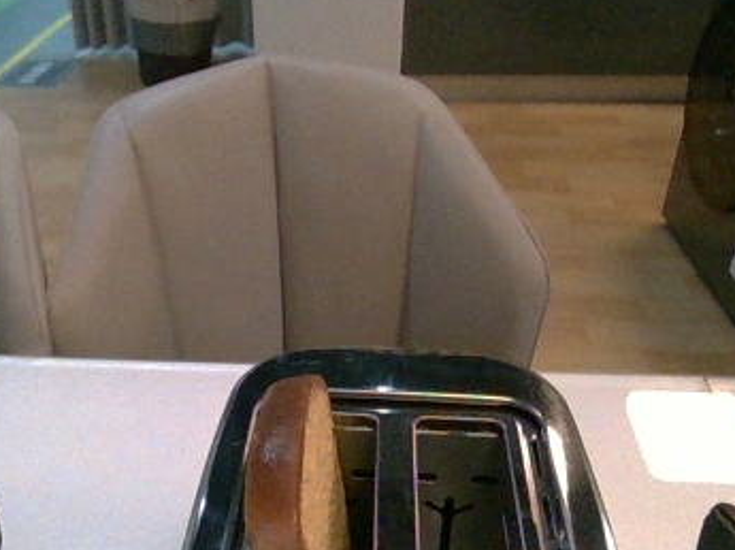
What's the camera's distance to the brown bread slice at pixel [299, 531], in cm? About 26.5cm from the camera.
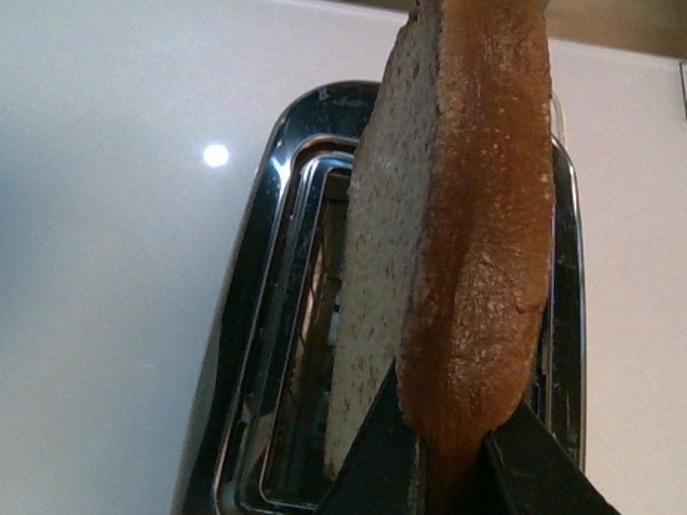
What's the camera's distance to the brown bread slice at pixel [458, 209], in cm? About 7.6cm from the camera.
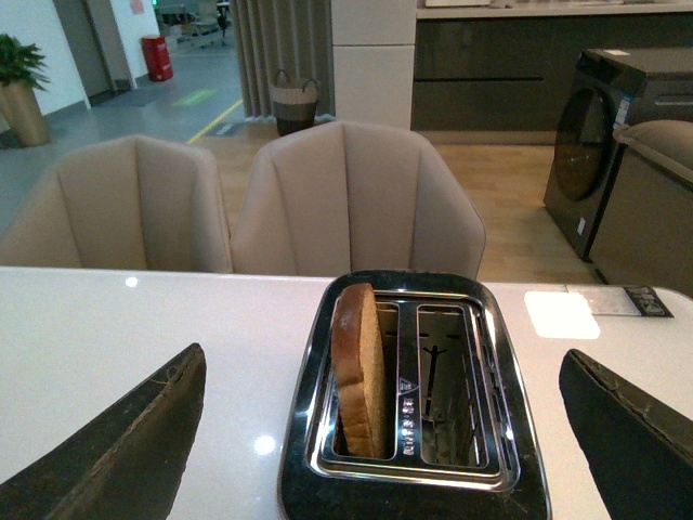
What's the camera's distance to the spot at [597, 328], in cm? About 61.7cm from the camera.
